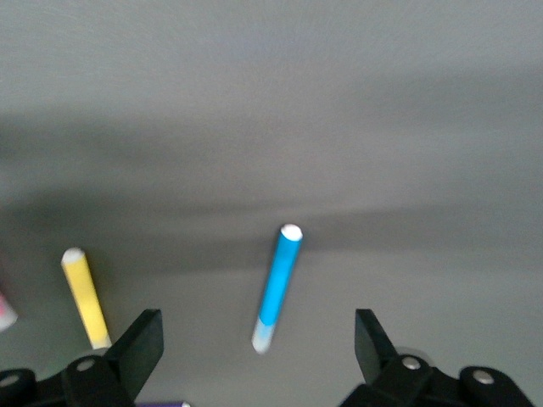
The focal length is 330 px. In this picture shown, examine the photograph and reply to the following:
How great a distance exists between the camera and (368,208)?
0.233m

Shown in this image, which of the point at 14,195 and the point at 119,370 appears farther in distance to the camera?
the point at 14,195

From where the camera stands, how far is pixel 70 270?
25.7cm

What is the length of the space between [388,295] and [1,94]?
311 mm

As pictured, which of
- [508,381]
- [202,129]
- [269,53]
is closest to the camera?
[508,381]

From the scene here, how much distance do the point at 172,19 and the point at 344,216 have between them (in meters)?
0.165

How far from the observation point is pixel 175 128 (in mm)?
213

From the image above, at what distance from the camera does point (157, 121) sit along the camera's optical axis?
0.693ft

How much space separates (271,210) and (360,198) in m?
0.064

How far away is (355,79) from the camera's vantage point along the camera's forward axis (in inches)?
7.60

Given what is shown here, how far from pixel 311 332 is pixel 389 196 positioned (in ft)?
0.480

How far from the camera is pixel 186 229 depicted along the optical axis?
24.9cm

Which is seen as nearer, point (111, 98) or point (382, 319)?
point (111, 98)

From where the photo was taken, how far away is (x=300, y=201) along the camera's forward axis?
23.3cm

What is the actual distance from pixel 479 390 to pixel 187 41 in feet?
0.675

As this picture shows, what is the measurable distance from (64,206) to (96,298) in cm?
8.8

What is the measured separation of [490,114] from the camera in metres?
0.199

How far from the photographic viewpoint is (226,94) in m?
0.201

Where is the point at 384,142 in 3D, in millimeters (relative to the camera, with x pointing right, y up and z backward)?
(71, 40, -210)

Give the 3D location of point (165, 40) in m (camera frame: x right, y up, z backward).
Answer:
(-0.062, 0.095, -0.188)

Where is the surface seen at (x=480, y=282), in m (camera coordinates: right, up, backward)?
(0.165, -0.062, -0.259)

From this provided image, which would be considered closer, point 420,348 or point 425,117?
point 425,117

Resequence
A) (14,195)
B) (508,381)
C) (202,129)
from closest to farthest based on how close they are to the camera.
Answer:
(508,381), (202,129), (14,195)
